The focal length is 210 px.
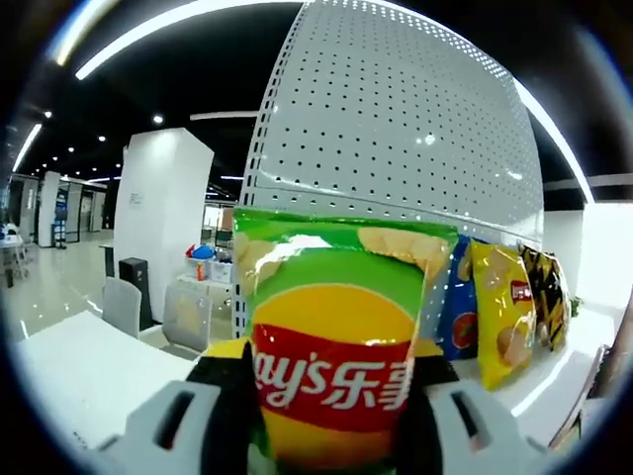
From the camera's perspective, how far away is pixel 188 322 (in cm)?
119.7

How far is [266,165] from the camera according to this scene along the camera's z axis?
25.6 centimetres

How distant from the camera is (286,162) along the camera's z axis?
258 mm

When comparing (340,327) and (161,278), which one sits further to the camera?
(161,278)

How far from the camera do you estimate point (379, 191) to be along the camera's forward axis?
0.271 meters

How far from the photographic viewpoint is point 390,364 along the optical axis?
0.183 feet

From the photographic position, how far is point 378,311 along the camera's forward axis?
0.209 feet

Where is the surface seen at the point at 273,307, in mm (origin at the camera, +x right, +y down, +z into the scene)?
(-17, 23, 68)

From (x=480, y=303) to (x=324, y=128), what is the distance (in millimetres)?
316

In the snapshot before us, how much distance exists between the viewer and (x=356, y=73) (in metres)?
0.262

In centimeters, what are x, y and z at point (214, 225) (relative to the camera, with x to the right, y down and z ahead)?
(-283.6, -38.3, 487.7)

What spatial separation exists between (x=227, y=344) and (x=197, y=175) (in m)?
3.098

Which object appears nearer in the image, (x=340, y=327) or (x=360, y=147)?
(x=340, y=327)

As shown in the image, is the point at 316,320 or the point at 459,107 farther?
the point at 459,107

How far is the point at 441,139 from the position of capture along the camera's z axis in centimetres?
28.3

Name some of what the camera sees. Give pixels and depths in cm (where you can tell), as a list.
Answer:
- yellow chip bag (501,313)
- green chip bag (334,327): 6.3 cm
- blue bag (461,315): 23.3 cm

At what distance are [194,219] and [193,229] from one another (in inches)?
5.51
